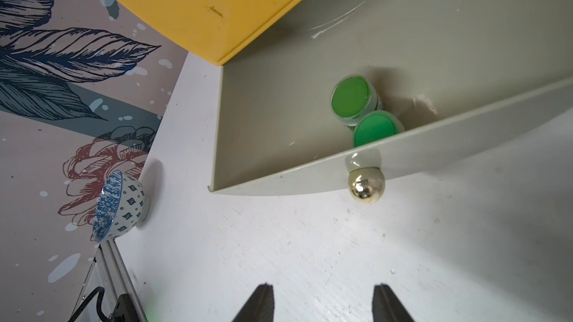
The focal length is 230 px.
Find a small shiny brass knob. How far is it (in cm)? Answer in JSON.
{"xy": [366, 179], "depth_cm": 14.1}
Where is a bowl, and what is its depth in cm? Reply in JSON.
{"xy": [122, 207], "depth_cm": 38.5}
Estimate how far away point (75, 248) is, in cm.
51.8
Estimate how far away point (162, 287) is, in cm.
35.6
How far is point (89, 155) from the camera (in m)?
0.496
